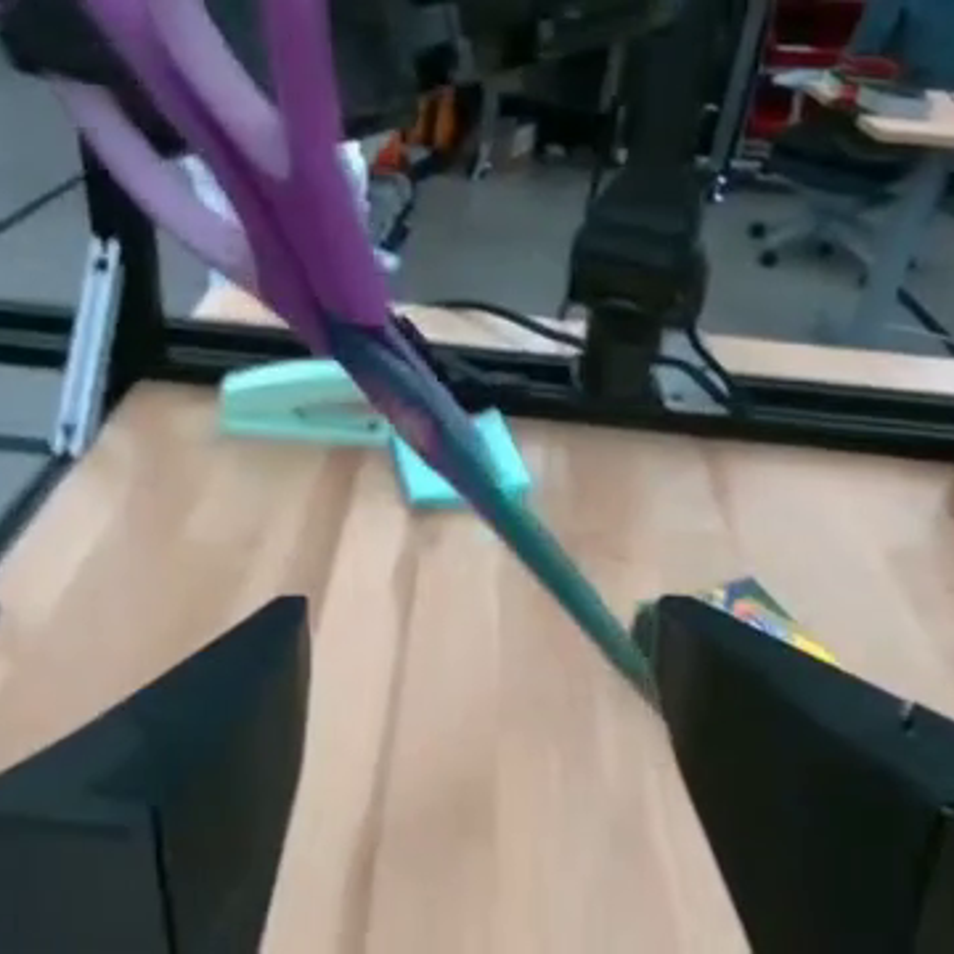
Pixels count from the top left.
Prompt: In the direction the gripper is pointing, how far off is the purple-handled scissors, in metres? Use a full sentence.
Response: Moving straight along its axis, the tool tip reaches the level of the purple-handled scissors after 0.06 meters.

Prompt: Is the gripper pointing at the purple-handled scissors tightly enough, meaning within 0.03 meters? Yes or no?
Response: No.

